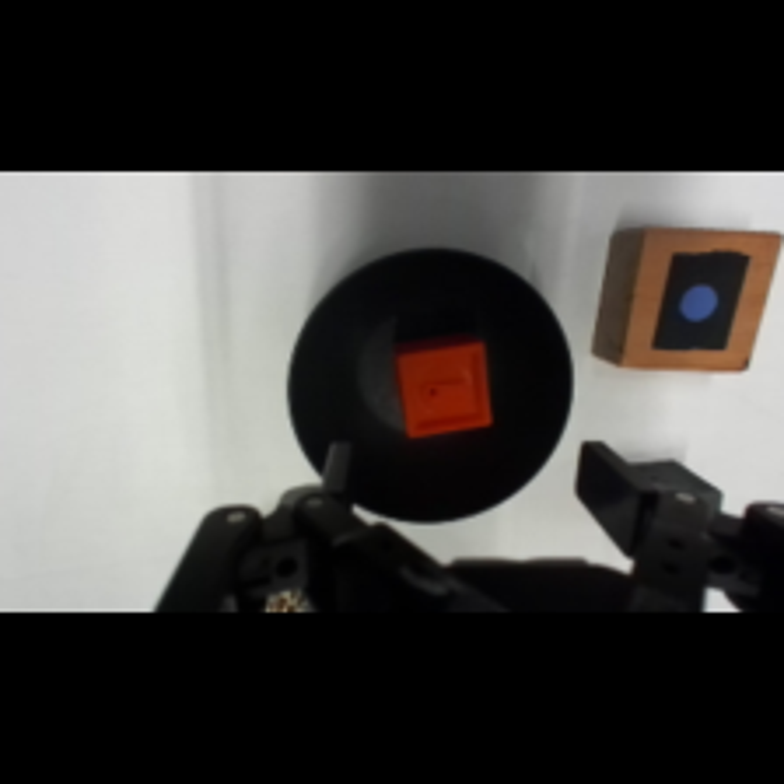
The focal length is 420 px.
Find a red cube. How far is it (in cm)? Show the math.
Location: (446, 390)
Edge pixels: (438, 339), (448, 433)
Apparent size = √((448 − 438)² + (433 − 339)²) = 95 px
Actual size ≈ 6.2 cm
Distance from the camera = focal length × actual size / apparent size = 420 × 6.2 / 95 = 27.4 cm
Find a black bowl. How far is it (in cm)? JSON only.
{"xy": [334, 334], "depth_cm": 28.0}
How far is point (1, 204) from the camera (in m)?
0.283
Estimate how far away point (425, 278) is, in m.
0.275
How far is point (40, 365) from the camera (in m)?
0.313
